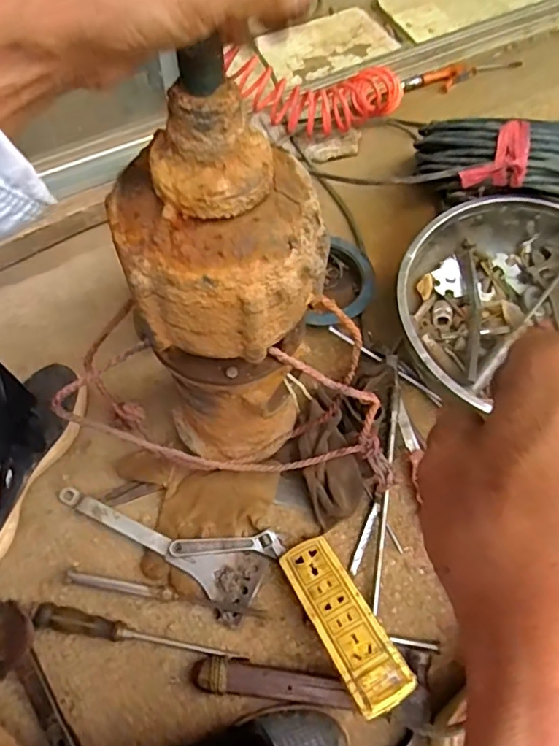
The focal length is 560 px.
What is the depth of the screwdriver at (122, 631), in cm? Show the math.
Edge pixels: (31, 615), (243, 657)
Actual size across the view ≈ 23.9 cm
Size in pixels = √((243 - 31)² + (657 - 615)²) = 216 px
Depth = focal length · actual size / size in pixels = 560 · 23.9 / 216 = 62.0 cm
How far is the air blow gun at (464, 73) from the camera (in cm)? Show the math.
Edge pixels: (402, 83), (521, 62)
Actual size across the view ≈ 24.8 cm
Size in pixels = √((521 - 402)² + (83 - 62)²) = 121 px
Depth = focal length · actual size / size in pixels = 560 · 24.8 / 121 = 114.8 cm
